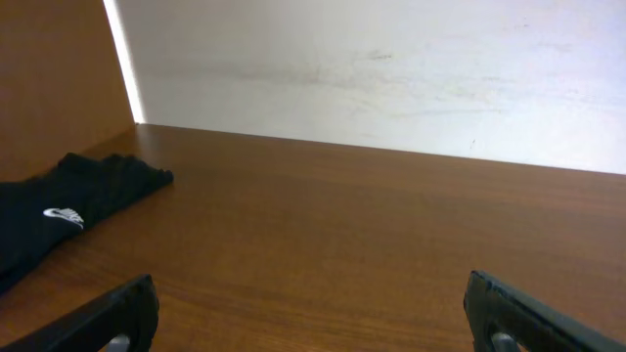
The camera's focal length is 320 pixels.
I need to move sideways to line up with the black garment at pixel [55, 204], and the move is thirty-one centimetres left.
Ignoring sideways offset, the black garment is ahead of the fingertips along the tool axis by twenty-six centimetres.
